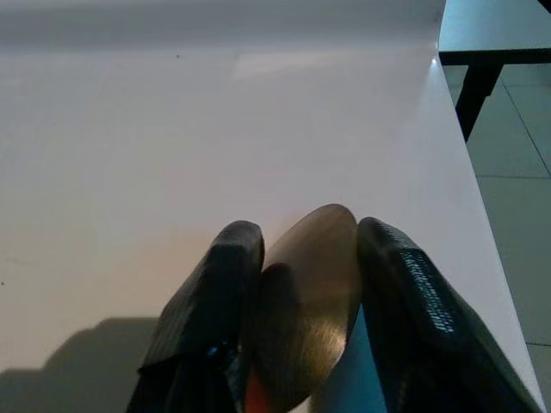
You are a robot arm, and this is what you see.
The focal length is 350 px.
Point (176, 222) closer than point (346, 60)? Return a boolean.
True
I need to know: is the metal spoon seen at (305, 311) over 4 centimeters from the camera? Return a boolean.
True
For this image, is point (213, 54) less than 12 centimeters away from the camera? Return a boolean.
False
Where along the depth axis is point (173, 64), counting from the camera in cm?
Approximately 21.7 centimeters
